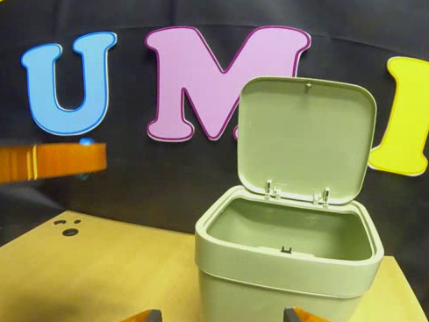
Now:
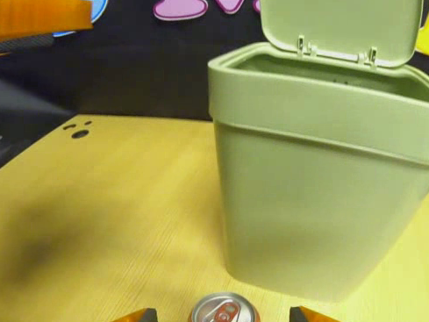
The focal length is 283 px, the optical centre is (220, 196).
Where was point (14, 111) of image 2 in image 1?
[9, 194]
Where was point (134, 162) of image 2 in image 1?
[122, 267]
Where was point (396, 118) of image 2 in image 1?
[323, 274]
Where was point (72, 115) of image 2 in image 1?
[61, 210]
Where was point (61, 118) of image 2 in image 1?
[51, 210]
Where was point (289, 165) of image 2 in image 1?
[252, 300]
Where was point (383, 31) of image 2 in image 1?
[336, 171]
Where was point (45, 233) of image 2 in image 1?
out of view
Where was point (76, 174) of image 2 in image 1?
[70, 271]
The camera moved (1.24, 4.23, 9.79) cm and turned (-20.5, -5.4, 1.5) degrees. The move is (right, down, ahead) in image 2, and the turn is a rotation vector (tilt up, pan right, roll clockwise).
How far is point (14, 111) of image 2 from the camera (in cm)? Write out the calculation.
In image 1: (9, 194)
Lens distortion: too large to triangulate
Estimated depth ≈ 72.3 cm
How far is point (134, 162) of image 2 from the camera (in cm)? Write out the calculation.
In image 1: (122, 267)
Lens distortion: too large to triangulate
Estimated depth ≈ 57.5 cm
